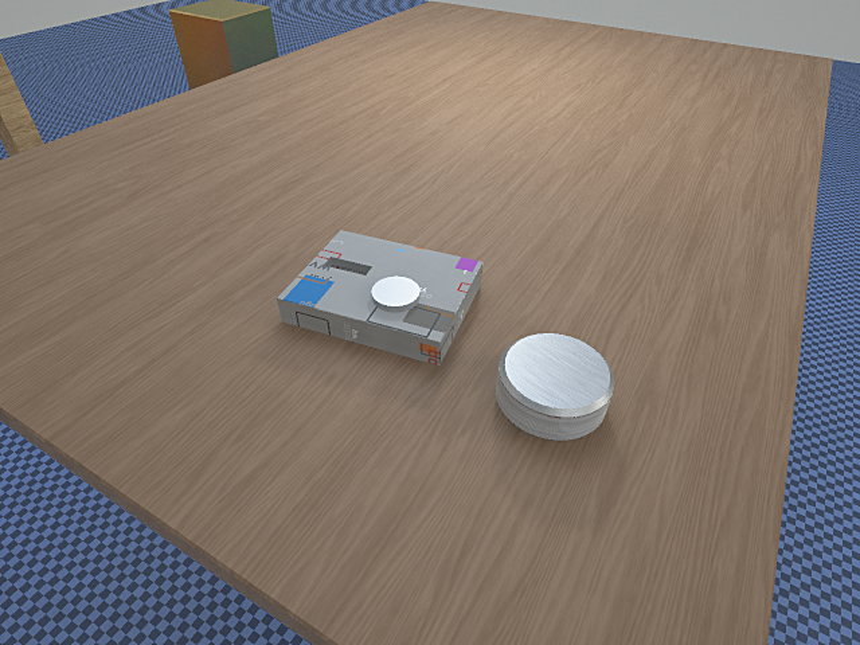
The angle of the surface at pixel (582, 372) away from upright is 90°.
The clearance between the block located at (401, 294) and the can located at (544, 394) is 2.0 inches.
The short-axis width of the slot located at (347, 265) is 0.6 inches.
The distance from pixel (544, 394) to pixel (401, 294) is 6.1 inches.
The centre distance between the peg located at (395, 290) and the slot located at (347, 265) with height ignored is 2.6 inches.
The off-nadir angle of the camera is 48°.
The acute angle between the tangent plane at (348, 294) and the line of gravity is 90°.
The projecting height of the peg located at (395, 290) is 0.3 inches.
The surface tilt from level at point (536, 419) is 90°.
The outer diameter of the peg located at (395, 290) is 1.6 inches.
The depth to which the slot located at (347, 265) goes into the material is 0.4 inches.
